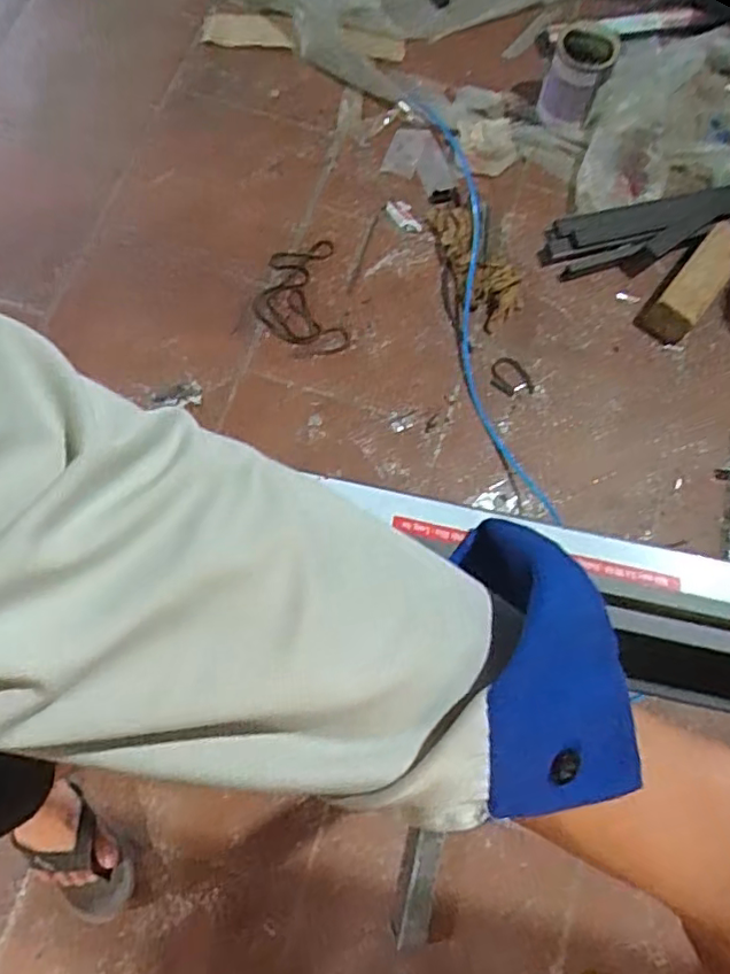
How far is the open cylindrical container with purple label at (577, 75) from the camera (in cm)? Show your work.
Endpoints: (592, 22), (556, 124)
True size ≈ 20.9 cm
Size in pixels = √((592 - 556)² + (124 - 22)²) = 108 px
Focal length ≈ 670 px
Distance from the camera = focal length · true size / size in pixels = 670 · 20.9 / 108 = 129.7 cm
